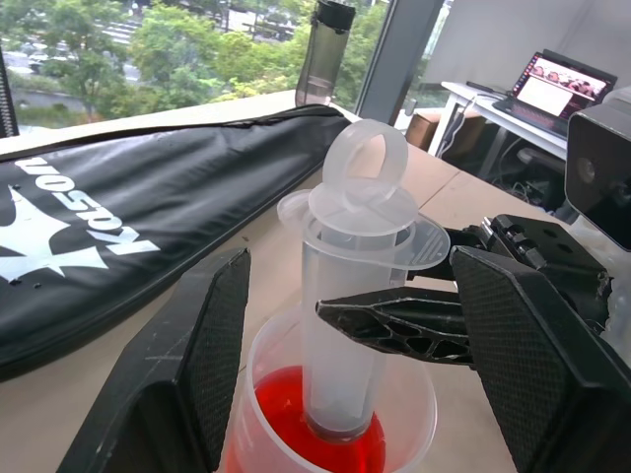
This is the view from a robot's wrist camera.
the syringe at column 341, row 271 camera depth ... 5 inches
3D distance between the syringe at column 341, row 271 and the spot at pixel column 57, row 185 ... 11 inches
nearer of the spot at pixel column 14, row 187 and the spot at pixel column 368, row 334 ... the spot at pixel column 368, row 334
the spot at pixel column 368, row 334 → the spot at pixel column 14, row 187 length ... 12 inches
